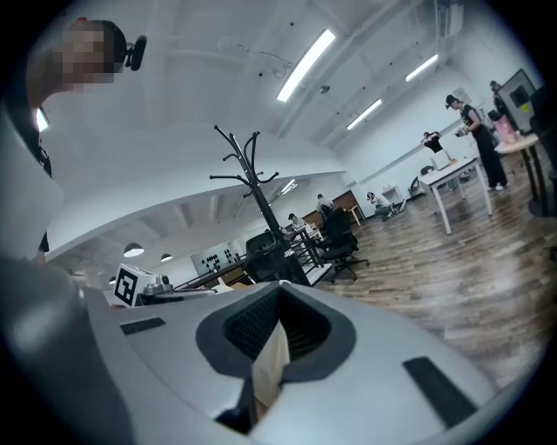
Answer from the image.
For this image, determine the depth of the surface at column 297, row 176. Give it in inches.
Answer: About 120.2 inches.
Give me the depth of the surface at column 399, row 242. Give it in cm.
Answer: About 177.1 centimeters.
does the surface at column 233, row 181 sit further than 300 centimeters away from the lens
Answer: No.
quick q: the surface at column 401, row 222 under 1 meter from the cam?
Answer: No.
